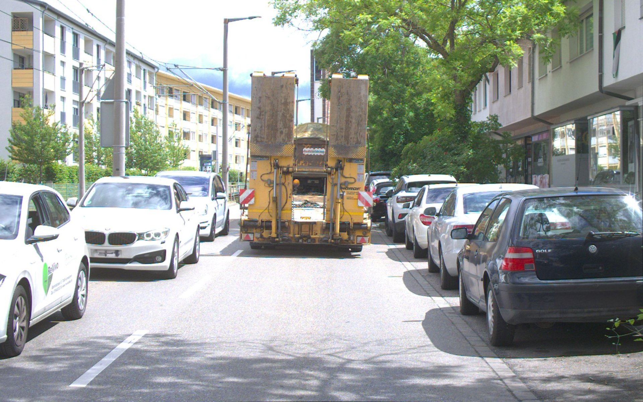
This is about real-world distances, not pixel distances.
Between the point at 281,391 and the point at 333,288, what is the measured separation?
797 centimetres

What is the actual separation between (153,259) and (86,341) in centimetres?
577

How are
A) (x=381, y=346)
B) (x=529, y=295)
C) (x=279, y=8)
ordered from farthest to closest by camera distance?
(x=279, y=8), (x=381, y=346), (x=529, y=295)

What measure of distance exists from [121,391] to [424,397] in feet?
7.18

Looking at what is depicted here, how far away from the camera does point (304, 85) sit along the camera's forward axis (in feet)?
70.5

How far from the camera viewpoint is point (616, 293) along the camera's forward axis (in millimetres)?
10057

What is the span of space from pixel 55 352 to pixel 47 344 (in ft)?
1.30

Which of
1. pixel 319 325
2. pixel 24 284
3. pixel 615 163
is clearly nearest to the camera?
pixel 24 284

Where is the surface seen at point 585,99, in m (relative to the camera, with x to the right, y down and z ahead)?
(7.77, -2.82, 33.55)

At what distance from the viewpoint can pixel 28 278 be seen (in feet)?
31.2

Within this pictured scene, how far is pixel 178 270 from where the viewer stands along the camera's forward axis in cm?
1673

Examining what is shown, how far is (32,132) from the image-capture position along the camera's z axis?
74168 mm

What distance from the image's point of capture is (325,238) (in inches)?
855

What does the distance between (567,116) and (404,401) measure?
109 feet

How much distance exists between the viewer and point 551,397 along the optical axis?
844 centimetres

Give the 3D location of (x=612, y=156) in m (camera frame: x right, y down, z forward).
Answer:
(8.72, -1.19, 34.17)

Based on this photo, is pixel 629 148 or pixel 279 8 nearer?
pixel 279 8

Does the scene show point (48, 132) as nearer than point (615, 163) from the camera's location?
No

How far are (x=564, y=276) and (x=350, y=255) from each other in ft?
43.3

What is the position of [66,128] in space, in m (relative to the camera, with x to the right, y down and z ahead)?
(-16.25, -4.39, 73.75)

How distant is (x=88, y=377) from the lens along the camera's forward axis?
8.76 metres

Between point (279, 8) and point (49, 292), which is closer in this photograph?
point (49, 292)

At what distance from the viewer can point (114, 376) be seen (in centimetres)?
878
